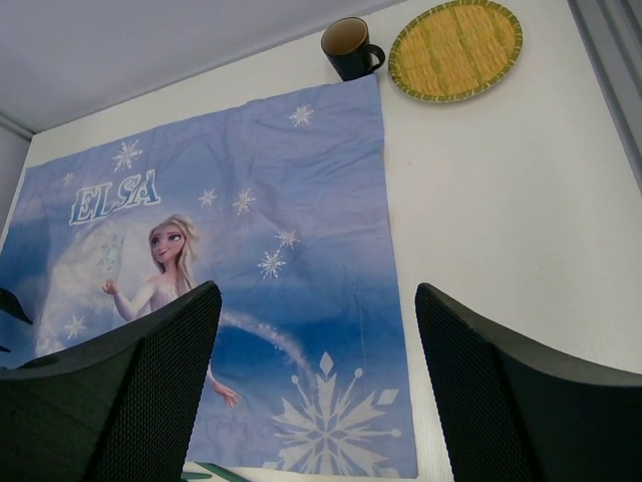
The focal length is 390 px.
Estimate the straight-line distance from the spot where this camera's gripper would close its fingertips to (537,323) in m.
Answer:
0.35

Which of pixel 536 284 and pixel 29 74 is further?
pixel 29 74

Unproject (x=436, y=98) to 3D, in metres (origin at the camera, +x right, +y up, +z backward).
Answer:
(0.156, 0.193, -0.533)

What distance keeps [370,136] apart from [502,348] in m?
0.51

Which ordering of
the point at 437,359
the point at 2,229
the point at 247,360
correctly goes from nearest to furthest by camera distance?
the point at 437,359
the point at 247,360
the point at 2,229

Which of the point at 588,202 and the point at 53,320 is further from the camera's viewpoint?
the point at 53,320

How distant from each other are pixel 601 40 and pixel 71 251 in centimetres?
89.2

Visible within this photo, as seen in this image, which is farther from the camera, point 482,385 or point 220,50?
point 220,50

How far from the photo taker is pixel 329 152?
582 millimetres

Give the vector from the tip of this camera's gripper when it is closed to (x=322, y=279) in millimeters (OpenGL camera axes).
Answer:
(3, -32, -361)

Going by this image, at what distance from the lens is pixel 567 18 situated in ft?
1.72

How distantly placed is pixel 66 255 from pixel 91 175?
6.73 inches

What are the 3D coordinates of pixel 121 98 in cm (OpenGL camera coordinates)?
(-44.2, 31.2, -85.8)

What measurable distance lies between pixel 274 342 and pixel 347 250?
152 millimetres

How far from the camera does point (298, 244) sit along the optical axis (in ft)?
1.77

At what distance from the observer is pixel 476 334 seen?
9.2 cm

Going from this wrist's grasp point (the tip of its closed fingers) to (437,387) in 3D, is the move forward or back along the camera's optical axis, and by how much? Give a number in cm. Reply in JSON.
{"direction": "back", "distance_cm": 2.8}

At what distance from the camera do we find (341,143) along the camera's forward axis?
1.903 ft

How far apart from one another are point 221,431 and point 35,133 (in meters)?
0.88

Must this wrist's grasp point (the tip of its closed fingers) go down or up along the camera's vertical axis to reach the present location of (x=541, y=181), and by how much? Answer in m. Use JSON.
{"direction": "up", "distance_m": 0.088}

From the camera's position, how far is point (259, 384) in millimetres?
491

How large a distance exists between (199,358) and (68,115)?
3.294 feet

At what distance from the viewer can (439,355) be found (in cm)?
11.9

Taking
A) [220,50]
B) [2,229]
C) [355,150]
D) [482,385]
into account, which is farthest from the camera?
[2,229]

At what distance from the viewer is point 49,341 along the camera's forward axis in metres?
0.65

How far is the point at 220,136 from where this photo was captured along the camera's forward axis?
0.68 metres

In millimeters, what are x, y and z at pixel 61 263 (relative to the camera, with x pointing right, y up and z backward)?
(-479, -42, -715)
